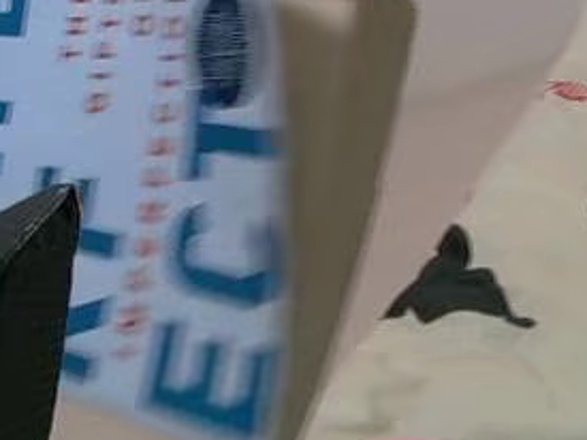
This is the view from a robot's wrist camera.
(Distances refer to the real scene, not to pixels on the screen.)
Straight-line distance, the spot at pixel (481,351) to the spot at pixel (223,351): 29.8 cm.
The distance between the lens and the spot at pixel (481,351) is 51.9 cm.
Behind the spot at pixel (5,327), at a greater camera distance, sits the spot at pixel (186,272), by 17.4 cm.
The camera is separated from the spot at pixel (267,63) by 24.4 cm.
